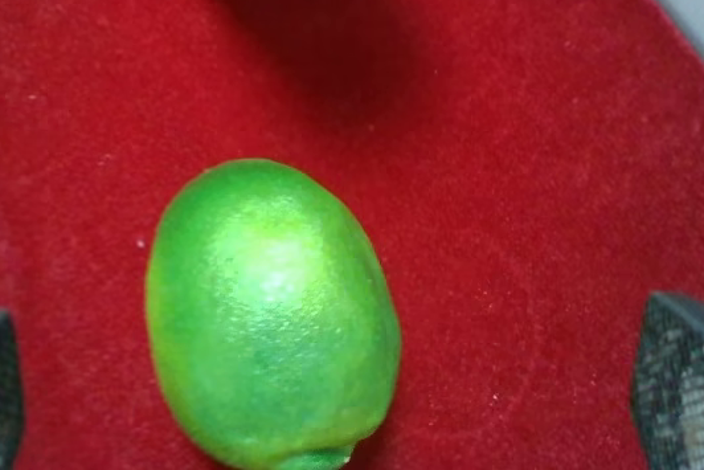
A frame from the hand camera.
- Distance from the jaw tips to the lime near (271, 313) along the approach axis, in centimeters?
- 5.7 cm
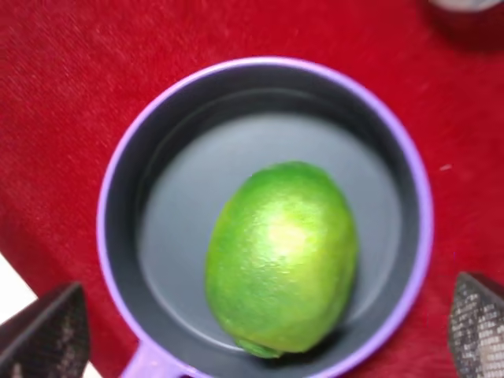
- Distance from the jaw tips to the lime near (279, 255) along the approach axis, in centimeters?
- 6.2 cm
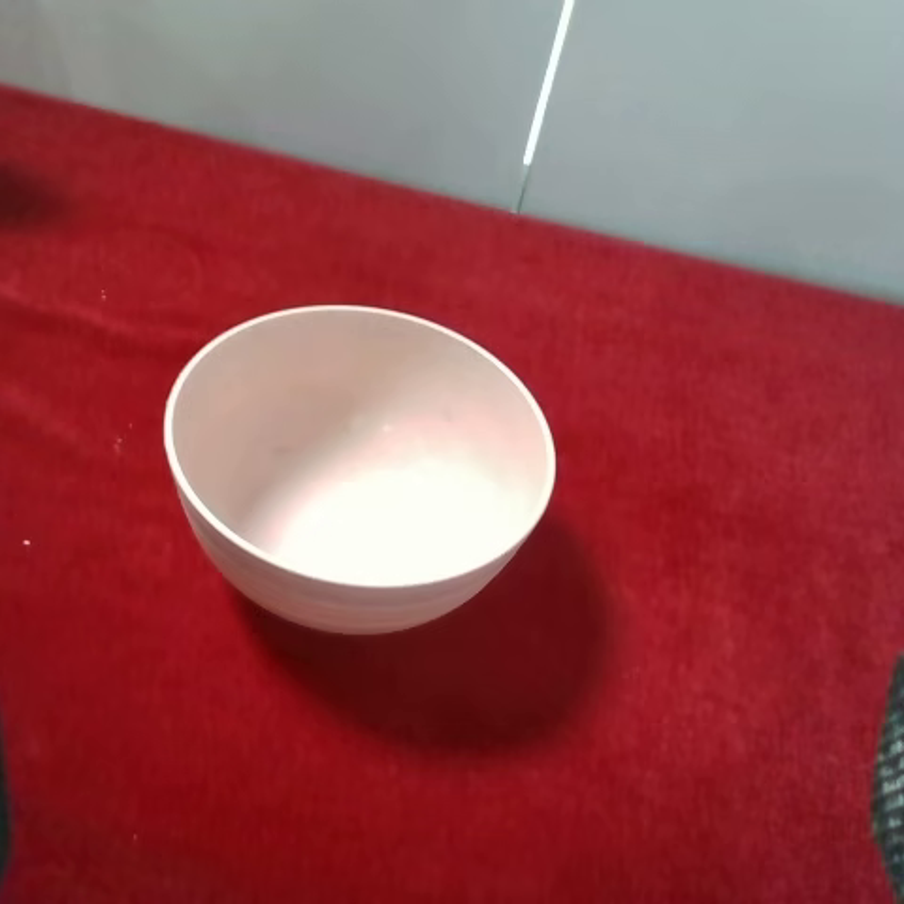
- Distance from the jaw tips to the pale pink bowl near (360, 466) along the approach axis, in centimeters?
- 36.2 cm
